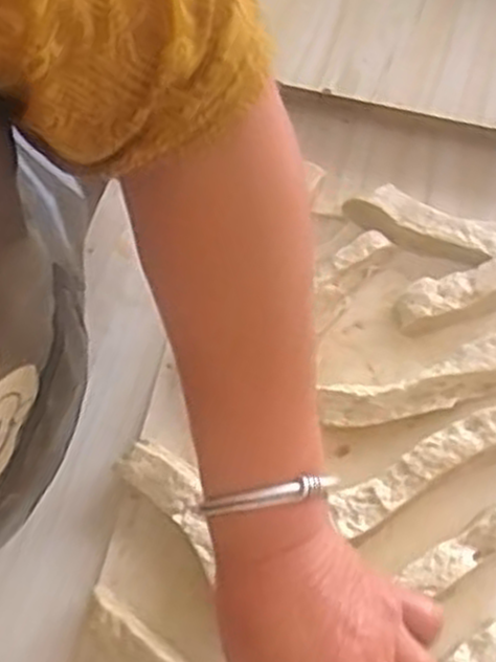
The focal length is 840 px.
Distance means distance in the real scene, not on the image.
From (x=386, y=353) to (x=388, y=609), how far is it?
7.77 inches

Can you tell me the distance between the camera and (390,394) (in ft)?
1.790

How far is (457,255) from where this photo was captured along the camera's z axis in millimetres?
591

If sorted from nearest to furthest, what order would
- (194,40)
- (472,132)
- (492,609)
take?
(194,40)
(492,609)
(472,132)

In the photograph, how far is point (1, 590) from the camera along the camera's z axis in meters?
0.538

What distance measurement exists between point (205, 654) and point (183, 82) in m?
0.348

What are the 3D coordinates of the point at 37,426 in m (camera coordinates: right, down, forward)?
(-0.097, 0.043, 0.414)

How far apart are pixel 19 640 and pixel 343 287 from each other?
0.965 ft

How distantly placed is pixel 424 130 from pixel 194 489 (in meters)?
0.322

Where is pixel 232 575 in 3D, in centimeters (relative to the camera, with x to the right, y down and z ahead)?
(-0.6, 11.3, 41.1)

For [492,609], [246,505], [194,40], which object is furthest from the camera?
[492,609]

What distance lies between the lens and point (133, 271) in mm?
624

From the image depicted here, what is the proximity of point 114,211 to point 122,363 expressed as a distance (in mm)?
122

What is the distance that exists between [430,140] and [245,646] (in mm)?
401

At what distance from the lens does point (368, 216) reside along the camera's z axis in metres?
0.606

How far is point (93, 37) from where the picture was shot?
0.886ft

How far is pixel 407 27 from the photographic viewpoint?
665mm

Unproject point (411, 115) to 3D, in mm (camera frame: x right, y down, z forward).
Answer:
(127, -168, 629)

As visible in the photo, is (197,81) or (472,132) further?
(472,132)

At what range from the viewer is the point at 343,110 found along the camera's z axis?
65.4cm

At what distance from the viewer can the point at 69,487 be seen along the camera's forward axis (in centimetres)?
56.8

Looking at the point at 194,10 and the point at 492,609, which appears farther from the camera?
the point at 492,609

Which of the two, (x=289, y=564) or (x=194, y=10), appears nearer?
(x=194, y=10)
